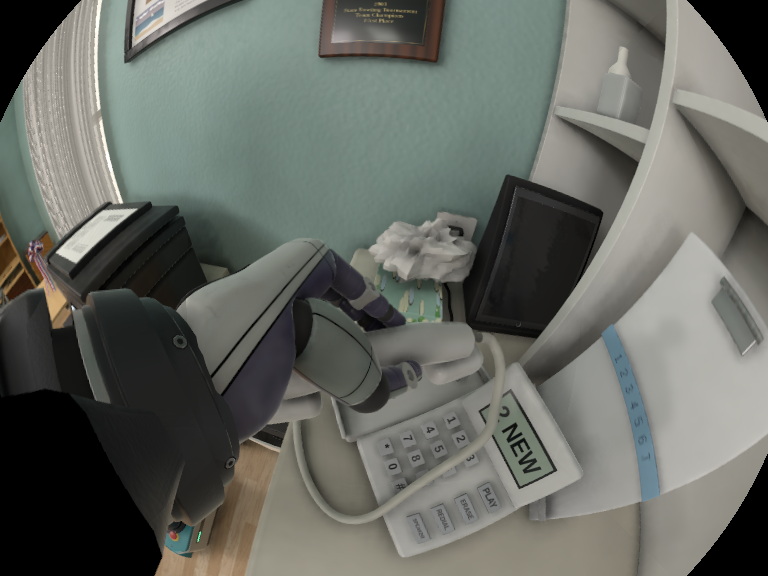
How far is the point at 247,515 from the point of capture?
612 mm

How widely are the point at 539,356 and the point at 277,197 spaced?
2.000 ft

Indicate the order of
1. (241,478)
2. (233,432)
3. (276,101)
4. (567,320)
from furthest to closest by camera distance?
1. (241,478)
2. (276,101)
3. (567,320)
4. (233,432)

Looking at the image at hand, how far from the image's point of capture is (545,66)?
249 millimetres

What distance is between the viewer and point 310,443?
26.8 cm

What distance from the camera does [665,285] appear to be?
137mm

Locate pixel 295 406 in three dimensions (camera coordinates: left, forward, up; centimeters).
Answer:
(5.8, 14.6, -7.8)

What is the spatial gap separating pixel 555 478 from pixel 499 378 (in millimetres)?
130

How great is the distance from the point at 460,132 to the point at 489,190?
0.422 feet

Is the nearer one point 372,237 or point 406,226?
point 406,226

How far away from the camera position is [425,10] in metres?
0.218

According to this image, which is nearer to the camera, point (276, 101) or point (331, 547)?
point (331, 547)

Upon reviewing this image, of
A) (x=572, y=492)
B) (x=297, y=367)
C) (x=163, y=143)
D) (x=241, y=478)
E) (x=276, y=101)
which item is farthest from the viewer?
(x=241, y=478)

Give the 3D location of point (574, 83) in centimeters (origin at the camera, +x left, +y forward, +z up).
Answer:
(-32.9, 24.0, 35.3)

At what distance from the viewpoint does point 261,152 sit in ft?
1.470

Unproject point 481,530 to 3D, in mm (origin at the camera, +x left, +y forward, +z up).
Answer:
(-120, 189, -298)

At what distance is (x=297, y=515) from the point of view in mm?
196

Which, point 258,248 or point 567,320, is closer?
point 567,320

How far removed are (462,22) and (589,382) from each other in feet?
1.841

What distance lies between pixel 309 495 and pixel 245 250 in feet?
2.097

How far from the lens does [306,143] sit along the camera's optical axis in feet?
1.410

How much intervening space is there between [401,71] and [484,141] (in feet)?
0.637

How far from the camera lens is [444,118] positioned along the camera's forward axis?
1.198 feet
